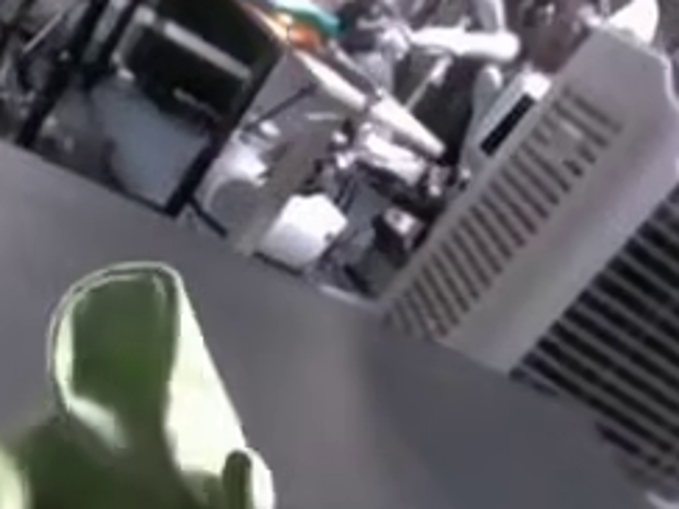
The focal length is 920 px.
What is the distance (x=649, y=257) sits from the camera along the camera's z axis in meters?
1.39

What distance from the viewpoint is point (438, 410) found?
72.2 cm

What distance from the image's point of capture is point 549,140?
1610mm

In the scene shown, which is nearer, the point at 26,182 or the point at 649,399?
the point at 26,182

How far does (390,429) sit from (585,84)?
43.24 inches

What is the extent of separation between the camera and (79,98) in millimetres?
3332

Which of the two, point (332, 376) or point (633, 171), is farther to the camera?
point (633, 171)

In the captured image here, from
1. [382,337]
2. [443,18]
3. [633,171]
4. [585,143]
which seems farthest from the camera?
[443,18]

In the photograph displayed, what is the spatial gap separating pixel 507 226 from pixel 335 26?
68.4 centimetres

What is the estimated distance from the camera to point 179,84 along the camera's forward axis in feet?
13.50

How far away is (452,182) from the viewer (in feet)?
6.01

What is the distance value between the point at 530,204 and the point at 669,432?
0.42 m

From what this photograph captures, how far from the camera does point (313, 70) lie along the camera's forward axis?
5.570 ft

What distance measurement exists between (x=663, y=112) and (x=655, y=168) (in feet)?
0.25

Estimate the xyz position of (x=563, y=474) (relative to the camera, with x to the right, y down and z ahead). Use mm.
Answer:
(184, 184, 784)

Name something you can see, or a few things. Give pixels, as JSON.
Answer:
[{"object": "shirt", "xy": [140, 376]}]

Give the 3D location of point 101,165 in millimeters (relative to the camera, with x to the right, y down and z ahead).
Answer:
(-789, -294, 2970)

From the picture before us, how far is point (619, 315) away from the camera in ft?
4.67
